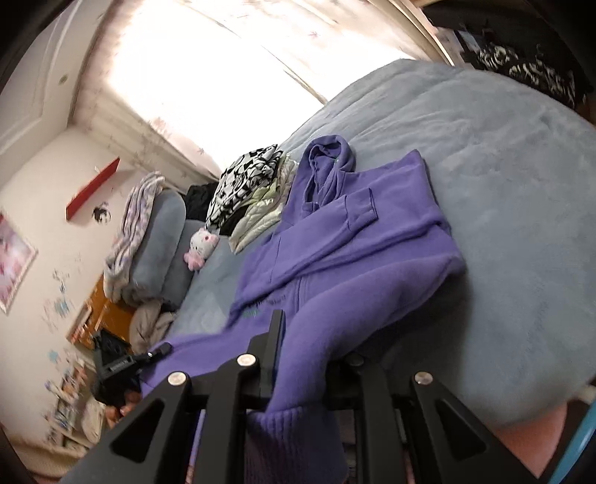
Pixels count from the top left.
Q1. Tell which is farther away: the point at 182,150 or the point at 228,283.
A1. the point at 182,150

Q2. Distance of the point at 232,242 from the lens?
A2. 794 mm

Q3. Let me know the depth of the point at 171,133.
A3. 1331 mm

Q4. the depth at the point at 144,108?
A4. 1162 mm

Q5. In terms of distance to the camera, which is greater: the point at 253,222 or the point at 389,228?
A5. the point at 253,222

